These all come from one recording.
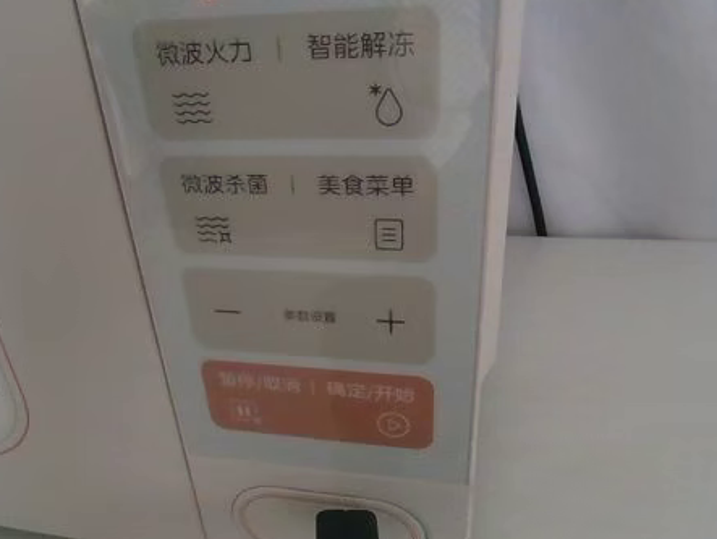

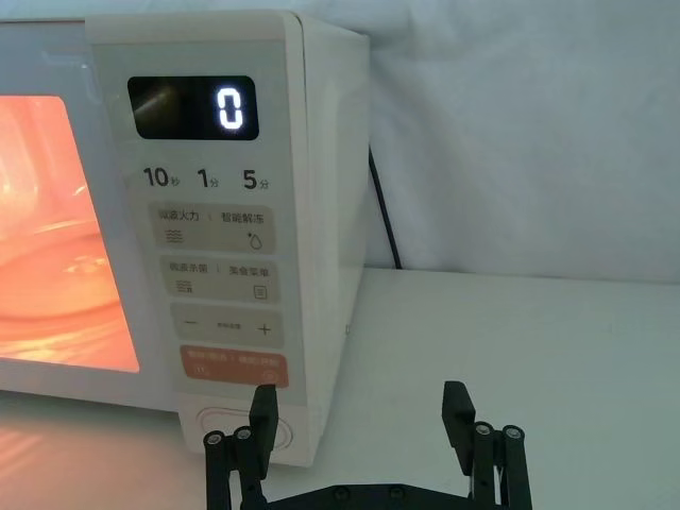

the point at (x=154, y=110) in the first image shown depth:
125mm
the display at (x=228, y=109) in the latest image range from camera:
159mm
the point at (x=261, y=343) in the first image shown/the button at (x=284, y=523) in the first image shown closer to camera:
the point at (x=261, y=343) in the first image shown
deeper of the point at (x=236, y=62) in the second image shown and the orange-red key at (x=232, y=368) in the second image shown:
the orange-red key at (x=232, y=368) in the second image shown
